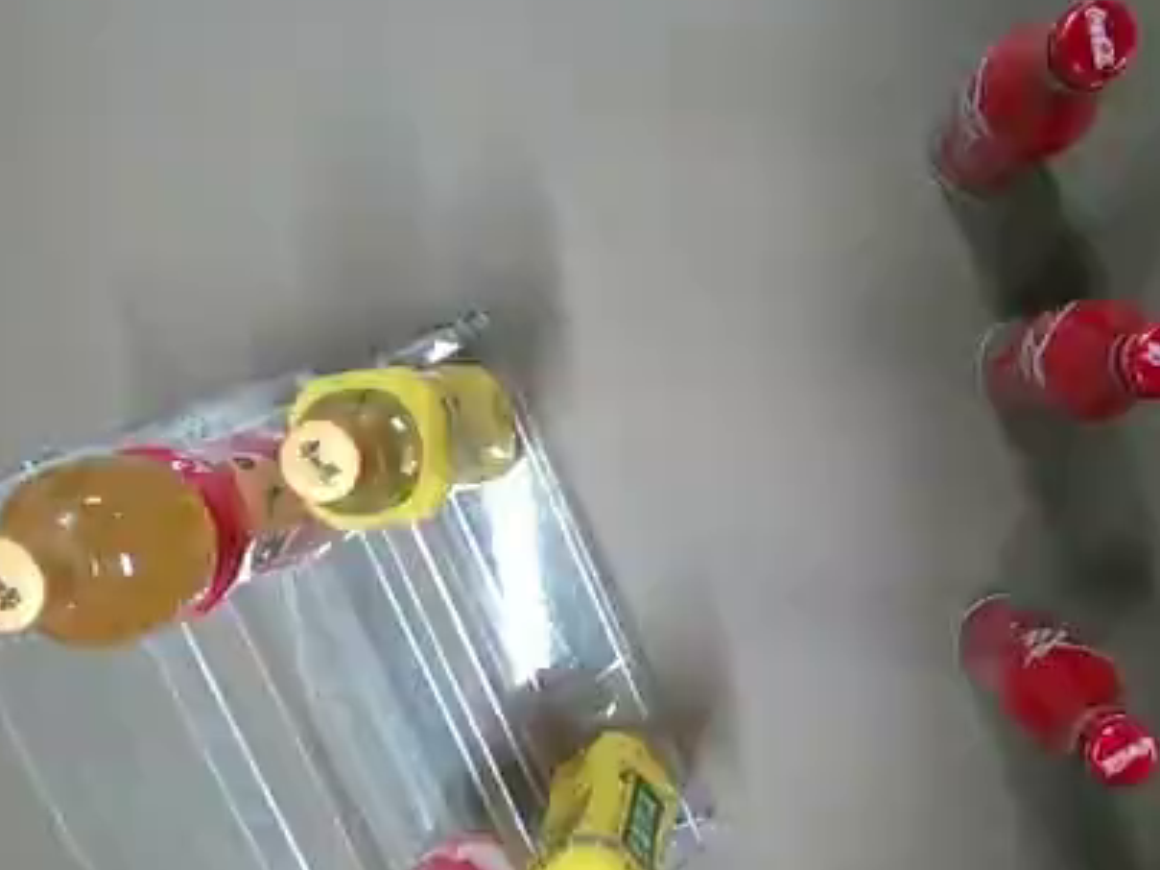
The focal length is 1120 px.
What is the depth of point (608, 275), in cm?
58.4
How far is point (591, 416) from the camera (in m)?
0.600
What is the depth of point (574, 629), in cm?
62.4
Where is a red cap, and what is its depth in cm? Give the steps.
Location: (1098, 36)
Endpoints: (1049, 43), (1135, 43)
Span in pixels = 1135 - 1049 = 86 px
Real span ≈ 2.9 cm
Depth = focal length * real span / span in pixels = 1120 * 2.9 / 86 = 37.8 cm
